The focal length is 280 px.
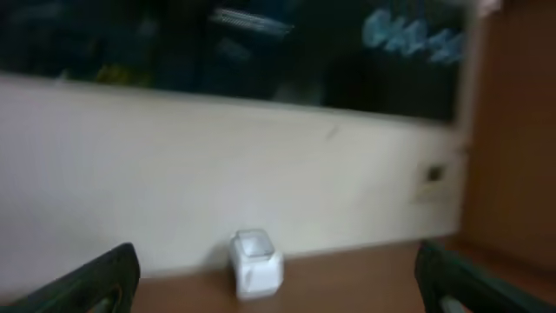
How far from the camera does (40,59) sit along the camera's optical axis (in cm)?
49.7

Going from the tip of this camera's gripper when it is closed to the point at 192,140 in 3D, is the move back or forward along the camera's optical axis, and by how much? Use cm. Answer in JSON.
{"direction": "forward", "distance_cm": 52.5}

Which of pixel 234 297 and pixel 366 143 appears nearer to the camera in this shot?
pixel 234 297

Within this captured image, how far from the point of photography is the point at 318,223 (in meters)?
0.78

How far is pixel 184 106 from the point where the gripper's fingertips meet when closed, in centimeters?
56.8

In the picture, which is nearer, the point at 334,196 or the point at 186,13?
the point at 186,13

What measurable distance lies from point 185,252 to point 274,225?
0.22m

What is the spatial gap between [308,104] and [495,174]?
703 mm

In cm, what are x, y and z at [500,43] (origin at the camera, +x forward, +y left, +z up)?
(93.9, -74.7, 38.4)

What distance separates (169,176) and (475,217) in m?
1.02

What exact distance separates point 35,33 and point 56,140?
7.43 inches

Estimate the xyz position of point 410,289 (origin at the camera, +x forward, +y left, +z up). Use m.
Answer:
(0.616, -0.289, -0.293)

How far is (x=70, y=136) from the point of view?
20.76 inches

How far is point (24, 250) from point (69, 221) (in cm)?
8.5

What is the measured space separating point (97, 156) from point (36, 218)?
0.15 metres

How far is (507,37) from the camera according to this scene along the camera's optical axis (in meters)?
0.92

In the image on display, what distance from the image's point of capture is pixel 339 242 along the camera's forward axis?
2.686ft

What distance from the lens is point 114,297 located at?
82mm

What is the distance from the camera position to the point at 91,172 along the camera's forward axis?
54.8 centimetres

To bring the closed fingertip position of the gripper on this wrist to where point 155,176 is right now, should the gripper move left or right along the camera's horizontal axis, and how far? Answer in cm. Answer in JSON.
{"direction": "left", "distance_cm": 26.2}

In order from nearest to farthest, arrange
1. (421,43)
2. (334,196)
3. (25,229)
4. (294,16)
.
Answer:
(25,229)
(294,16)
(334,196)
(421,43)

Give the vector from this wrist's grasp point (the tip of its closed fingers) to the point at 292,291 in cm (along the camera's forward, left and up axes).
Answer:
(48.9, -2.8, -24.6)

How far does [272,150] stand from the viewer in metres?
0.70

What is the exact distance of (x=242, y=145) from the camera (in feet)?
2.20

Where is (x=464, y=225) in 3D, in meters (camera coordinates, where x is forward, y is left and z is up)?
(1.027, -0.681, -0.252)

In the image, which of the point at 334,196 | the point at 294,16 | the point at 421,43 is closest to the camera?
the point at 294,16
